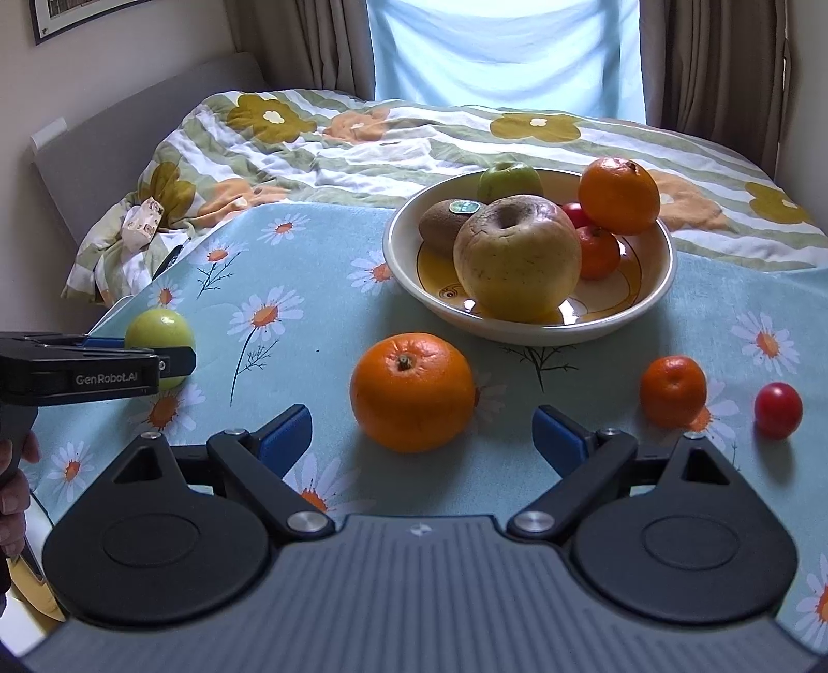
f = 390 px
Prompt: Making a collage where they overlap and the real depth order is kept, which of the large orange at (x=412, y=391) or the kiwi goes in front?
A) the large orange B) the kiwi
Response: A) the large orange

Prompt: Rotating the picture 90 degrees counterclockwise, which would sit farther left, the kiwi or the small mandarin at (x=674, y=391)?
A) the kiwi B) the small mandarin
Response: A) the kiwi

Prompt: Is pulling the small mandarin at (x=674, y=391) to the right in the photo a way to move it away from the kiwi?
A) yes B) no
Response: A) yes

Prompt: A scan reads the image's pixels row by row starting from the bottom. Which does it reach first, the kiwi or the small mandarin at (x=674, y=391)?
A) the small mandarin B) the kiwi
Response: A) the small mandarin

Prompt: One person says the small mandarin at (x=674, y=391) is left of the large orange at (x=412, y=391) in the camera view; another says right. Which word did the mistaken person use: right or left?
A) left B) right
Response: A) left

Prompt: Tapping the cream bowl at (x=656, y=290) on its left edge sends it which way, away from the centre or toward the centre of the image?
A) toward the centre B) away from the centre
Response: B) away from the centre

